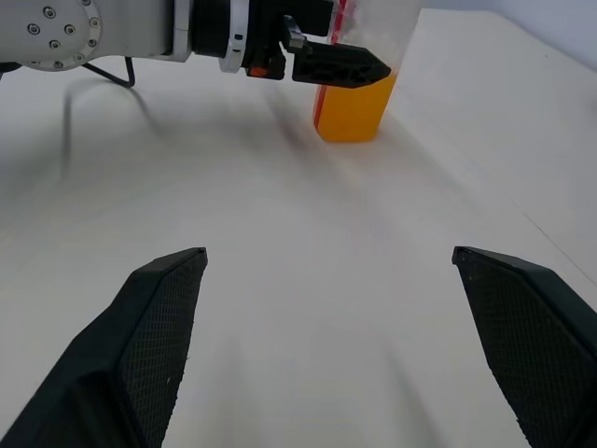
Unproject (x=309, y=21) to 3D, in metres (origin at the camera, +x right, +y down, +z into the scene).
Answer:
(0.010, -0.143, 0.255)

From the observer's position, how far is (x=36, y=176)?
244 millimetres

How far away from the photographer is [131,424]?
61mm

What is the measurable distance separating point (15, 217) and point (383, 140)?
288 millimetres

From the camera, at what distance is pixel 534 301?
0.070 meters

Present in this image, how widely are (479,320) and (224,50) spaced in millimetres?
238

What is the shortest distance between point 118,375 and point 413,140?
0.338 meters

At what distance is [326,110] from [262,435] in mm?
240

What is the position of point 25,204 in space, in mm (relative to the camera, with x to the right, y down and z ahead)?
(-169, -13, 227)

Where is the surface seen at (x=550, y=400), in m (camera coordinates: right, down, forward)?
(0.046, 0.032, 0.066)

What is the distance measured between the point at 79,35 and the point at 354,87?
18.4 cm

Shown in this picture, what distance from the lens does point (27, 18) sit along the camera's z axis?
20.3 centimetres

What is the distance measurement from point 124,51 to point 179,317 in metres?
0.224

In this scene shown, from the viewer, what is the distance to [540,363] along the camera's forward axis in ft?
0.225

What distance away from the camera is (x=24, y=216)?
0.221m

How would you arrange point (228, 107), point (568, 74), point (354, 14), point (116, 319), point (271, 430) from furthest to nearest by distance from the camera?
1. point (568, 74)
2. point (228, 107)
3. point (354, 14)
4. point (271, 430)
5. point (116, 319)

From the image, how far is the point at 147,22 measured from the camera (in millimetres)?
231

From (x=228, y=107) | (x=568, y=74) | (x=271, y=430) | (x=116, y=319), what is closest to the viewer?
(x=116, y=319)

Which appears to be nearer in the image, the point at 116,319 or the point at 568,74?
the point at 116,319

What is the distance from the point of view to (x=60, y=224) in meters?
0.221

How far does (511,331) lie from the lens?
0.253 feet

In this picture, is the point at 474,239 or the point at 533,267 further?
the point at 474,239

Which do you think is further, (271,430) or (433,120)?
(433,120)
